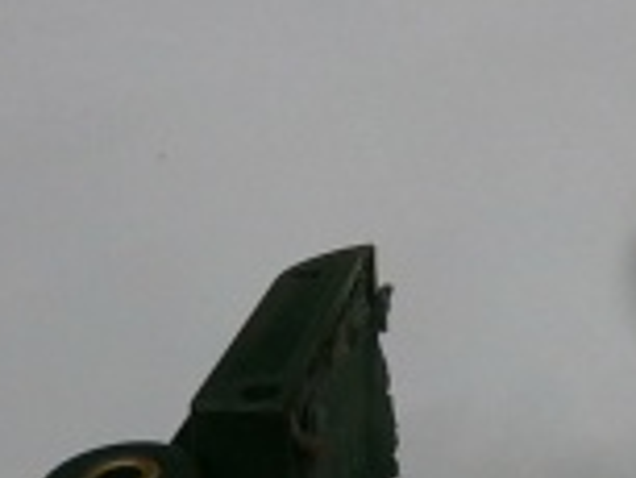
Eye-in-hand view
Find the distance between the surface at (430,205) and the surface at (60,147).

Around 4.0 inches, point to point.

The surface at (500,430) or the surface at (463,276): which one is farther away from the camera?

The farther one is the surface at (463,276).

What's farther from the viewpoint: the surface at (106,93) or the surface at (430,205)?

It would be the surface at (106,93).

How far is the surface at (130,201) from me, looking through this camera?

It's 9.4 inches away.

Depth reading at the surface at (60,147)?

The surface at (60,147) sits about 10.1 inches away.

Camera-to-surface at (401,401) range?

Roughly 7.2 inches.

